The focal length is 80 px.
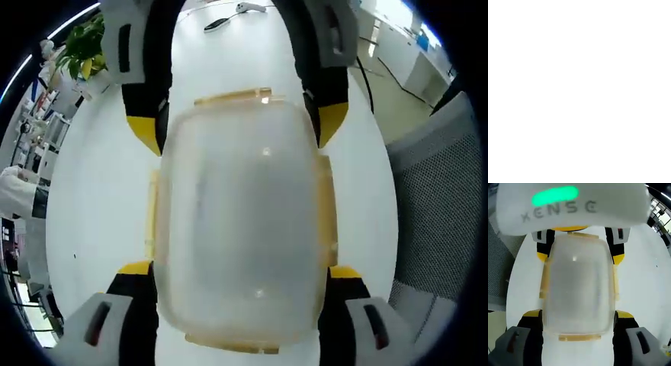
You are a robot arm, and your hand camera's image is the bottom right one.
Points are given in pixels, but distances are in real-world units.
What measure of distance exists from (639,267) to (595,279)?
0.20 metres

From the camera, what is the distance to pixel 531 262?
0.18m

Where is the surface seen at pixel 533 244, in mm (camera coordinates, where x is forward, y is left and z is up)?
(198, 135, 89)

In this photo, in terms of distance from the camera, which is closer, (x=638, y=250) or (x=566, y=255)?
(x=566, y=255)

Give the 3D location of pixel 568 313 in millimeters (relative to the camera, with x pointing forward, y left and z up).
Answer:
(140, 20, -74)

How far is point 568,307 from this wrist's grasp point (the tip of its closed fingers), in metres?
0.03

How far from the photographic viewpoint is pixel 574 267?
16.9 centimetres

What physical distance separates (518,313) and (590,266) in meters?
0.21

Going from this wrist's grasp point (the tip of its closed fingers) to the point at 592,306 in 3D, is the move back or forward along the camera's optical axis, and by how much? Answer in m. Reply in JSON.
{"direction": "forward", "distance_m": 0.023}

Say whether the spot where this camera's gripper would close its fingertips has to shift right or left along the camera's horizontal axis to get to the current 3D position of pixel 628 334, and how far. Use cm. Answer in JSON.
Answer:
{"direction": "right", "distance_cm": 3.7}

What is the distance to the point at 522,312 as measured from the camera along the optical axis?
143mm

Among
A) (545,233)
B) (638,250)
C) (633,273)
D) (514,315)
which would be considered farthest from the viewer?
(638,250)

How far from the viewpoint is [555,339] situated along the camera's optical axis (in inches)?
5.37

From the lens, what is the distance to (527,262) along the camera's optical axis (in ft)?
0.59

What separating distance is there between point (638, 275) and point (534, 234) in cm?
30.4

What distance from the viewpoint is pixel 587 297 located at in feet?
0.51

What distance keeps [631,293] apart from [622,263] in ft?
0.32

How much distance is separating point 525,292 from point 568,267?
121 millimetres

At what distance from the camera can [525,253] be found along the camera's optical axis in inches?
7.36

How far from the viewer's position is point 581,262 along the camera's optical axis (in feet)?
0.57

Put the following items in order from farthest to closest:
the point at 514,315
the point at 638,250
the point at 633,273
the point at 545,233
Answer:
the point at 638,250 → the point at 633,273 → the point at 514,315 → the point at 545,233

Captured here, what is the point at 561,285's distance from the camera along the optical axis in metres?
0.15

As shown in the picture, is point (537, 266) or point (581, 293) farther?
point (537, 266)

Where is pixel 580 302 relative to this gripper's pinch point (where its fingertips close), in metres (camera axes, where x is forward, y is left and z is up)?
(0.023, 0.004, 0.003)

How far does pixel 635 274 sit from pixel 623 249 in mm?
181

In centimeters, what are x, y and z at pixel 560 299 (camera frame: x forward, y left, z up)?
(14.6, 3.5, -4.7)
